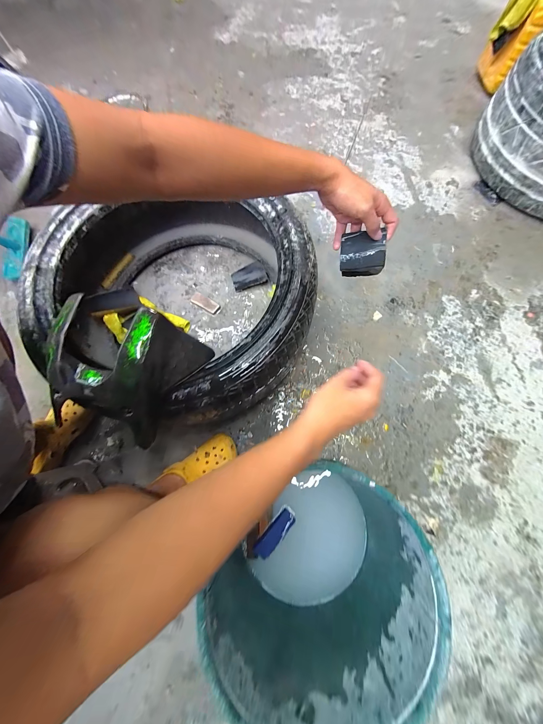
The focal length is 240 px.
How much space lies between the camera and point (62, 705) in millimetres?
124

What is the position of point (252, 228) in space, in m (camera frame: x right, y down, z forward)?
(-0.062, -0.448, 0.801)

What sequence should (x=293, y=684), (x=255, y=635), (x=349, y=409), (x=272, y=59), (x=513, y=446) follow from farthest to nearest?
(x=272, y=59)
(x=513, y=446)
(x=255, y=635)
(x=293, y=684)
(x=349, y=409)

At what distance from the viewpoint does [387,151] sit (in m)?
0.95

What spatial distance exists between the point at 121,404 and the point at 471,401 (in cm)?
85.7

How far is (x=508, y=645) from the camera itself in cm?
52.2

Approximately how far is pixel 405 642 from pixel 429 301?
0.79 metres

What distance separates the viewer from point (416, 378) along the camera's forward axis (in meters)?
0.70

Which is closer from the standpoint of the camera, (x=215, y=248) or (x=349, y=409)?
(x=349, y=409)

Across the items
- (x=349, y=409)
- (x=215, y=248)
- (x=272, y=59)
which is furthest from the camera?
(x=272, y=59)

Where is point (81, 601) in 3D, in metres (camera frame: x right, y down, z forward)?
(-0.118, 0.149, 0.149)

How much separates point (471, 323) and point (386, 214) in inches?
23.27

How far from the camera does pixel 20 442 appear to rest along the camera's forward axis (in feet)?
0.66

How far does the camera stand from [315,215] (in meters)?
0.86

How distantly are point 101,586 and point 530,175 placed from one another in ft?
4.38

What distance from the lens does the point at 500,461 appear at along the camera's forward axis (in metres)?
0.62

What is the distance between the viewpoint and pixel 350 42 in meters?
1.17

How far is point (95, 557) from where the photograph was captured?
0.17m

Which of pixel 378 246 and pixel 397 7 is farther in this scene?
pixel 397 7

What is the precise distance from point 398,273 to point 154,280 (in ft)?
2.67

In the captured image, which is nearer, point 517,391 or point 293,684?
point 293,684

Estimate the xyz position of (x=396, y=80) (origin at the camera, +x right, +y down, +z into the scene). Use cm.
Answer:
(56.1, -125.7, 107.0)

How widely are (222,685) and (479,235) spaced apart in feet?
4.09
